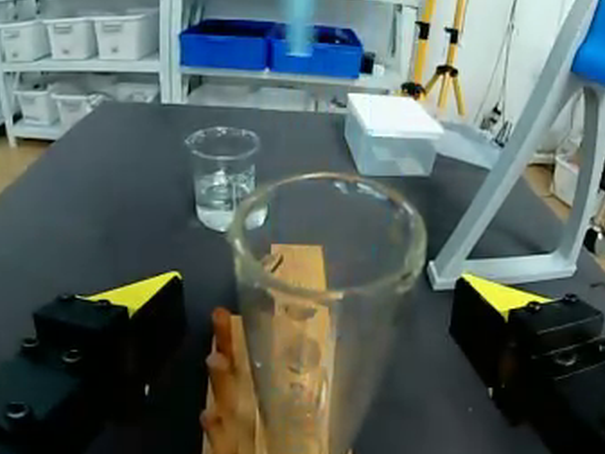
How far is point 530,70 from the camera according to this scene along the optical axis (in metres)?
2.13

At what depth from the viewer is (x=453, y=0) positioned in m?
1.83

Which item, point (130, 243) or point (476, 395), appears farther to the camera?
point (130, 243)

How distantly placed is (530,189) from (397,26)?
5.949 feet

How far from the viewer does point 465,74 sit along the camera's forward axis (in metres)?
2.15

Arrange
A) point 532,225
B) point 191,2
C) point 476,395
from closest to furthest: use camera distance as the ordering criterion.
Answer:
point 476,395 < point 532,225 < point 191,2

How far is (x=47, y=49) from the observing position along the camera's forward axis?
5.400ft

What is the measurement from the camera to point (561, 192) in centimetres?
189.6

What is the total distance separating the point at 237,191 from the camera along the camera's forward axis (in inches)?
13.25

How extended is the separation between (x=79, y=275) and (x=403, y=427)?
10.82 inches

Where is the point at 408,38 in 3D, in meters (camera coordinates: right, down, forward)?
(0.615, -1.070, 1.927)

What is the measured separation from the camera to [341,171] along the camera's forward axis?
471mm

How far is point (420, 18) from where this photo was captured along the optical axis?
1406mm

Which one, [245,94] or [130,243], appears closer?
[130,243]

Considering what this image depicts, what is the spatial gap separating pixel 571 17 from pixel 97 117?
0.64 meters

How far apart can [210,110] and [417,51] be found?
4.091ft

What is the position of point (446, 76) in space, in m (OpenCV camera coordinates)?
(0.742, -0.753, 1.734)

